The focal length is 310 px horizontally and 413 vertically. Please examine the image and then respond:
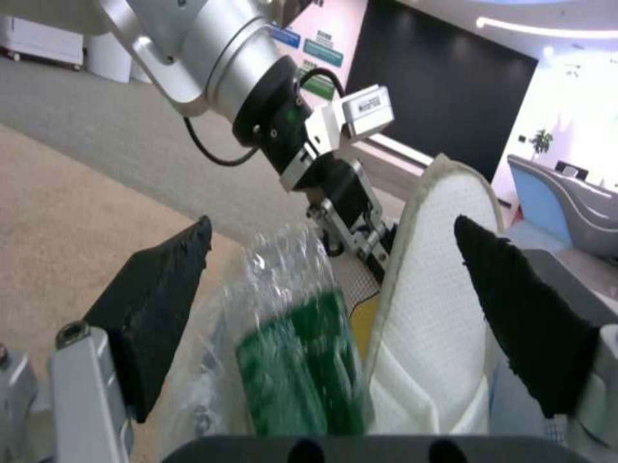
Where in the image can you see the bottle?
(296,346)

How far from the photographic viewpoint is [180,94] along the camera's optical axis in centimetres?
22.8

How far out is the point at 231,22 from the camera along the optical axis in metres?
0.217

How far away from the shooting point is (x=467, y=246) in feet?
0.381

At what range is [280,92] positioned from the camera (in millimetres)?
229

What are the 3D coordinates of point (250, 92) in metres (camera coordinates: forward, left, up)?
(0.224, 0.044, 0.074)

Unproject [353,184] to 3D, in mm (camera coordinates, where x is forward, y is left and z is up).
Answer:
(233, -31, 25)

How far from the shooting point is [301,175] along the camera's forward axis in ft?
0.757

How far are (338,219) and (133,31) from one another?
0.578ft

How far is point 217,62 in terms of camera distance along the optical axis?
22.2 cm

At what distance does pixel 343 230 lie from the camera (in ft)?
0.772

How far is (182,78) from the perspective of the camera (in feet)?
0.748

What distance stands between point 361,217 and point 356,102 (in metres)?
0.069
